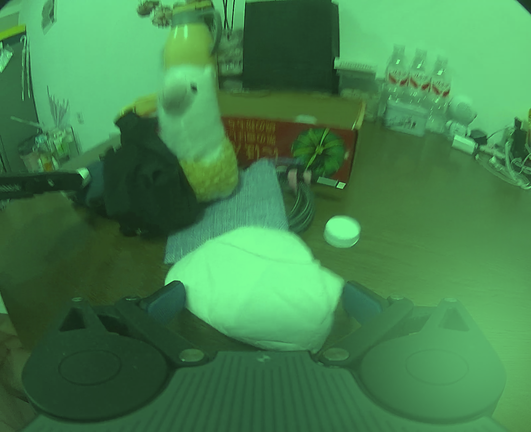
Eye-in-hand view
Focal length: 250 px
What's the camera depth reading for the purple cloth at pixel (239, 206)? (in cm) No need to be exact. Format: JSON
{"result_cm": 21}
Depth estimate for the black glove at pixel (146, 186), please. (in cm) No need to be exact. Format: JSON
{"result_cm": 16}
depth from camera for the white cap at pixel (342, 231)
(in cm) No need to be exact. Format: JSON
{"result_cm": 19}
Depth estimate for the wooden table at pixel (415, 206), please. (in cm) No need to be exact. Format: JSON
{"result_cm": 24}
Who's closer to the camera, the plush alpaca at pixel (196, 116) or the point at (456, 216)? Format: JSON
{"result": "plush alpaca at pixel (196, 116)"}
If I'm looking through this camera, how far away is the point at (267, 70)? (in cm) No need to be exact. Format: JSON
{"result_cm": 58}
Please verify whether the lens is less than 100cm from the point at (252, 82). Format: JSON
{"result": true}
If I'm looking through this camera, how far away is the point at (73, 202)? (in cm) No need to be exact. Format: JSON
{"result_cm": 26}
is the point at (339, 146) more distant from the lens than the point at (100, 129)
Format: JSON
{"result": false}
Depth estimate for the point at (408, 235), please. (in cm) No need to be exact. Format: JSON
{"result_cm": 20}
